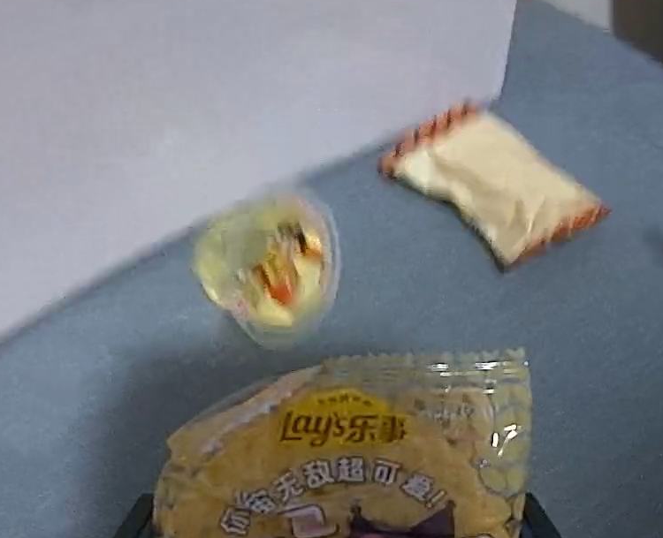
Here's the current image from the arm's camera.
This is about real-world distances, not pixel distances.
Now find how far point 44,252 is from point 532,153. 184 mm
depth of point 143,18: 137 mm
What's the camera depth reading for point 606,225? 202 mm
